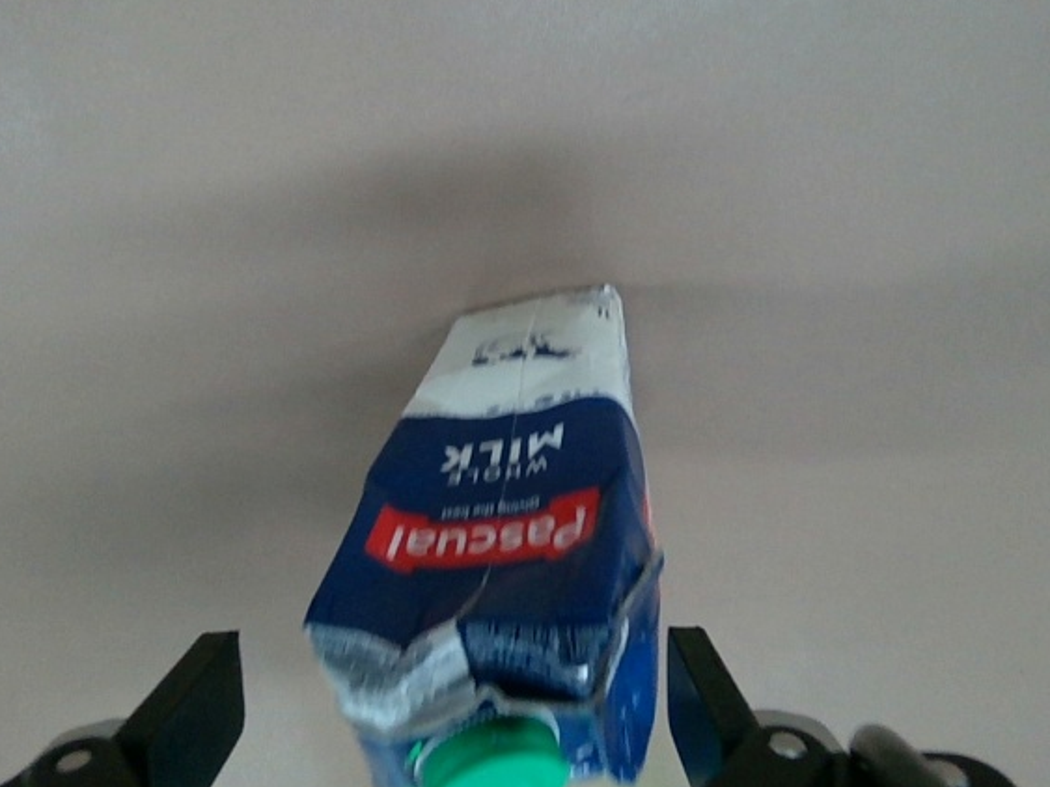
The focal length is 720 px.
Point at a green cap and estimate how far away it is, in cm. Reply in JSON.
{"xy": [500, 771], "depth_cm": 14.8}
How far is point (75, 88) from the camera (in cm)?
29.5
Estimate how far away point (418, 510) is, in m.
0.18
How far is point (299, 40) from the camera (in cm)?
28.2
